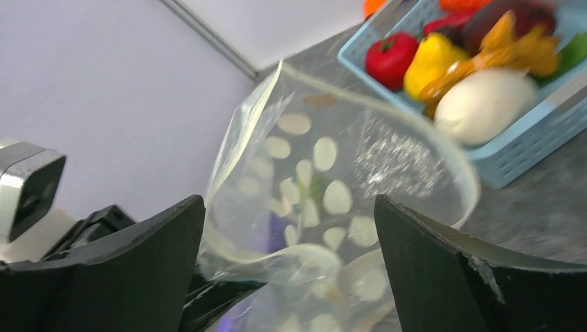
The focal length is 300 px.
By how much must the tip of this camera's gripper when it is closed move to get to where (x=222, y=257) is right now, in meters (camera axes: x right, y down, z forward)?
(-0.046, 0.045, 0.053)

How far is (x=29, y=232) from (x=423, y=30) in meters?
0.468

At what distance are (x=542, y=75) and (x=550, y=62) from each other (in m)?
0.014

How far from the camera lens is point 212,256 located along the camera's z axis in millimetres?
202

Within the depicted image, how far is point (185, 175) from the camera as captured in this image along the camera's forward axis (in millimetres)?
780

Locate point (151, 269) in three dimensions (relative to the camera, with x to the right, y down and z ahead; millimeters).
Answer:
(-44, 32, 93)

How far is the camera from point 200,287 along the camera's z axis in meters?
0.203

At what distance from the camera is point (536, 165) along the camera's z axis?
27.5 centimetres

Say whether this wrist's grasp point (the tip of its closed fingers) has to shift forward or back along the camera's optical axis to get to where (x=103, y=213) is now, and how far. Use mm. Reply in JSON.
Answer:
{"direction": "forward", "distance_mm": 47}

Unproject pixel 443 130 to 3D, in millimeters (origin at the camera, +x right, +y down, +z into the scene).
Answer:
(124, -30, 243)

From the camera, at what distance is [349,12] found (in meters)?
0.642

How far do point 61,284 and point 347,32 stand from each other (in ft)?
2.211

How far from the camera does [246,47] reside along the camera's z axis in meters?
0.849

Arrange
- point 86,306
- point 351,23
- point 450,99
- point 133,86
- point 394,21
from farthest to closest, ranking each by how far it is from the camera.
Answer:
point 133,86, point 351,23, point 394,21, point 450,99, point 86,306

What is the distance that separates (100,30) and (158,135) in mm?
258

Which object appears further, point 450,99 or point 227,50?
point 227,50

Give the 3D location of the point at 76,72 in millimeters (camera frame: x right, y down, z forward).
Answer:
(-459, -201, 631)

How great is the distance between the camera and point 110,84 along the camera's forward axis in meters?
0.674

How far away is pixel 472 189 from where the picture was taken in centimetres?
18.7

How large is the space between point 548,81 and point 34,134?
2.673ft

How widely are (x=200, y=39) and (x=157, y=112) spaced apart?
251 millimetres

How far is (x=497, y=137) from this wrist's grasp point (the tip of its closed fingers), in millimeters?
181

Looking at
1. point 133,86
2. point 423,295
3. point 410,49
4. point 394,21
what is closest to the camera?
point 423,295

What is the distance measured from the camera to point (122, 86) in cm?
69.2

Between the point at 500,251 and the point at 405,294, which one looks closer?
the point at 500,251

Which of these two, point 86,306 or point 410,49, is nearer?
point 86,306

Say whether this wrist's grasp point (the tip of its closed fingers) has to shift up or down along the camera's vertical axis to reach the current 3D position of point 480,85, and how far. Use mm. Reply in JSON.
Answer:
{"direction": "up", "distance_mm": 82}
